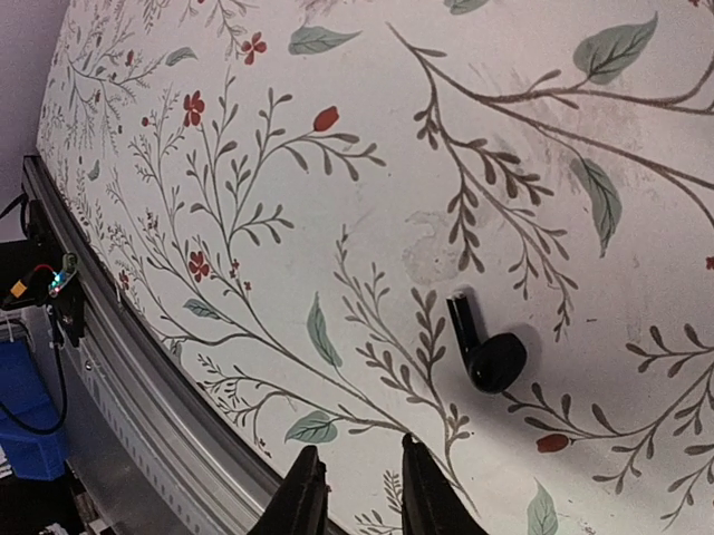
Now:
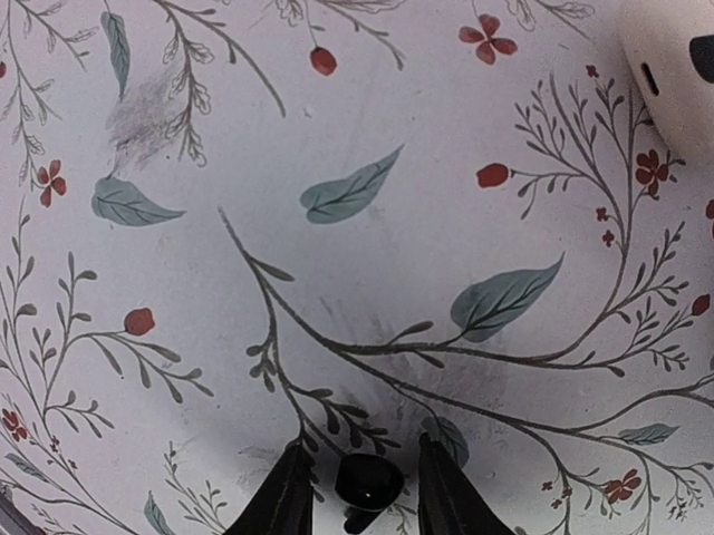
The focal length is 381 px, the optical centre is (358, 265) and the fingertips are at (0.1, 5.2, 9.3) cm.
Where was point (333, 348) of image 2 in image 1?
[483, 101]
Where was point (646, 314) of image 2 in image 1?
out of view
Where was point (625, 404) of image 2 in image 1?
out of view
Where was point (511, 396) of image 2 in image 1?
[648, 138]
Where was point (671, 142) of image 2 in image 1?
out of view
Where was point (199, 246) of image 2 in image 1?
[373, 51]
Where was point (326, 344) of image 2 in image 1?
[477, 99]
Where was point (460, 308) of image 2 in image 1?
[580, 57]
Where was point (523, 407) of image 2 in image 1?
[663, 151]
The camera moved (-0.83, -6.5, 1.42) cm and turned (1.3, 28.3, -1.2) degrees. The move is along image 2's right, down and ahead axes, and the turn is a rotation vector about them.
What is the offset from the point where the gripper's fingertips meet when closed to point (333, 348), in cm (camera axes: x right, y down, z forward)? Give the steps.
Match in image 1: (483, 101)
Lens distortion: too large to triangulate
Depth ~ 9.1 cm
Right of the camera = (x - centre x) * depth / focal length = (333 - 358) * 9.1 / 381 = -0.6 cm
Down from the camera = (y - centre y) * depth / focal length = (348 - 265) * 9.1 / 381 = 2.0 cm
Offset = (right, down, depth) - fingertips = (-0.6, 2.0, 9.1) - (0.1, 5.2, 9.3) = (-0.7, -3.2, -0.2) cm
Between the fingers? no
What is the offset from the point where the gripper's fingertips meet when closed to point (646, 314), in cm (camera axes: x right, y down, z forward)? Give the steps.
Match in image 1: out of view, so can't triangulate
Depth ~ 8.7 cm
Right of the camera ~ 8.2 cm
Down from the camera ~ 1.4 cm
Offset = (right, down, depth) - fingertips = (8.2, 1.4, 8.7) - (0.1, 5.2, 9.3) = (8.1, -3.8, -0.6) cm
Between the fingers? no
